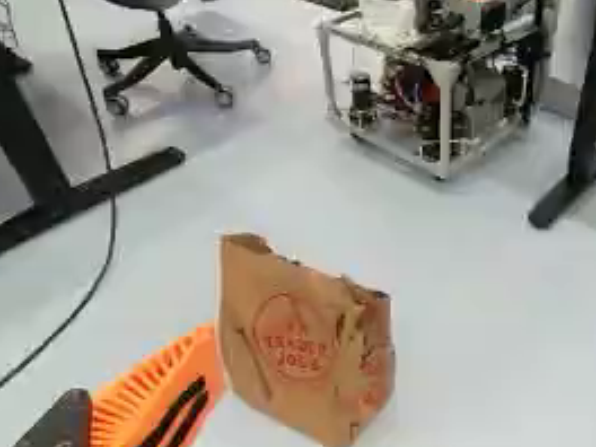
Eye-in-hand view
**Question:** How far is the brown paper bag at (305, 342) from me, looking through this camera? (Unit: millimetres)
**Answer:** Roughly 1024 millimetres from the viewpoint.

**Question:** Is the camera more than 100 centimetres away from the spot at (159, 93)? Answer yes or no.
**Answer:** Yes

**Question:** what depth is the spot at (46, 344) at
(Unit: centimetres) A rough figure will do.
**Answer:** 138 centimetres.

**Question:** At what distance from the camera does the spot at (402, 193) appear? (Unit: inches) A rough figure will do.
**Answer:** I'd say 63 inches.

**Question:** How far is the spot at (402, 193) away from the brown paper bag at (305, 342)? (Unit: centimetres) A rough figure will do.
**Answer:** Estimated: 73 centimetres.

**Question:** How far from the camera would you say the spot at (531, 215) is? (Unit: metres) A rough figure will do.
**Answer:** About 1.40 metres from the camera.

